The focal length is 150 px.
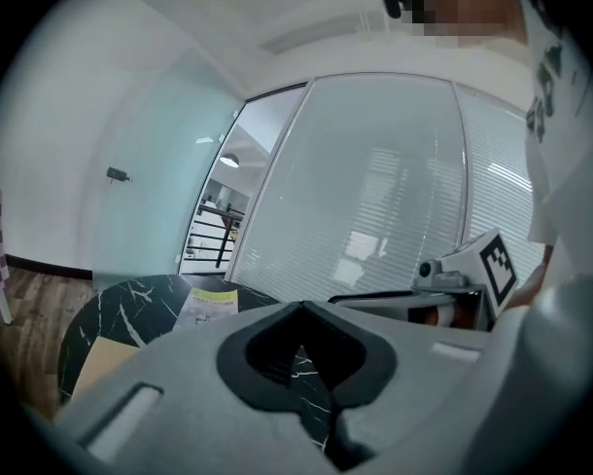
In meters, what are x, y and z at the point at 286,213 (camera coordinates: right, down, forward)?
(-0.057, -0.133, 0.808)

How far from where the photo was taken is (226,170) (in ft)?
8.993

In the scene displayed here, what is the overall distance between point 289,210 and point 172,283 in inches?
25.63

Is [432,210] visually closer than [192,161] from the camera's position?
Yes

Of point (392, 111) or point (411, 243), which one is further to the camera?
point (392, 111)

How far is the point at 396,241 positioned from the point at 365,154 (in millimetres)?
466

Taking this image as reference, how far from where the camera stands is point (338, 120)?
2.434 ft

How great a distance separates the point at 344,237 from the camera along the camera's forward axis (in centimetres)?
64.4

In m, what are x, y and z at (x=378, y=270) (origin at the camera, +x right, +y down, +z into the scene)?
(0.342, 0.139, 0.556)

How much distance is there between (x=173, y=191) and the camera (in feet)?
3.740

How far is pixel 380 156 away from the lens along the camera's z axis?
0.606 meters

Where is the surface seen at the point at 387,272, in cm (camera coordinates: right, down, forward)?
(37.4, 14.6, 53.9)

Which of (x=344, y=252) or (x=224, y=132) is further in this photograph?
(x=224, y=132)

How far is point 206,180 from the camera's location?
140.6 cm

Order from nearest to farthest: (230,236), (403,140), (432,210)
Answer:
(432,210) → (403,140) → (230,236)

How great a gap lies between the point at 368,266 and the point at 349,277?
0.322ft

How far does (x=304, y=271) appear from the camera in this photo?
2.324 ft

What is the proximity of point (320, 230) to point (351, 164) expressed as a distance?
0.381 meters

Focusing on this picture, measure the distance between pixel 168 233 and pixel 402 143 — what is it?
1992 millimetres

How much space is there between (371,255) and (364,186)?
0.325 metres

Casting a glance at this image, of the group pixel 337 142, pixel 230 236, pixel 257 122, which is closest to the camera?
pixel 337 142

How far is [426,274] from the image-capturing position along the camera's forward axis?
129mm

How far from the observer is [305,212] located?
29.60 inches
